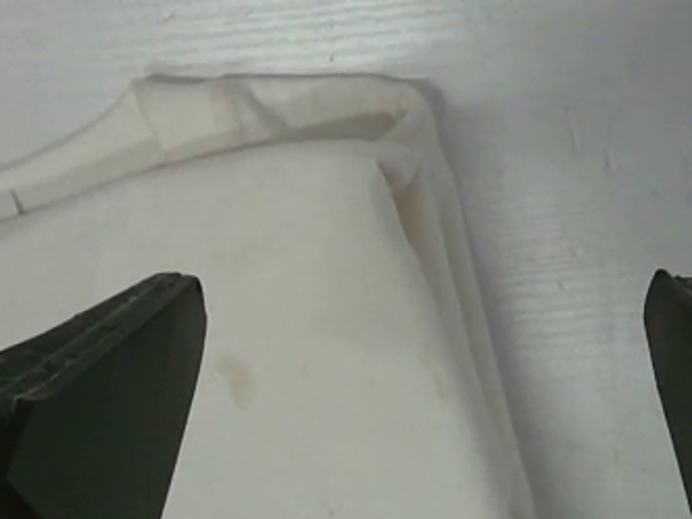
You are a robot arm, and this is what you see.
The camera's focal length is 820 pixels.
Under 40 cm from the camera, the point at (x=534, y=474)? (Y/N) Y
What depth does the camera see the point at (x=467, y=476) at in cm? about 24.5 cm
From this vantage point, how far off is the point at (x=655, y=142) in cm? about 21.9 cm
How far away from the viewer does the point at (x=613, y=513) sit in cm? about 26.6 cm
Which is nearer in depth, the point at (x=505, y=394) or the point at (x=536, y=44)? the point at (x=536, y=44)
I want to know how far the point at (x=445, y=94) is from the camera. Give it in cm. about 23.2 cm
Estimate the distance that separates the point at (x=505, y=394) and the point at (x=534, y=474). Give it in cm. about 2.9 cm
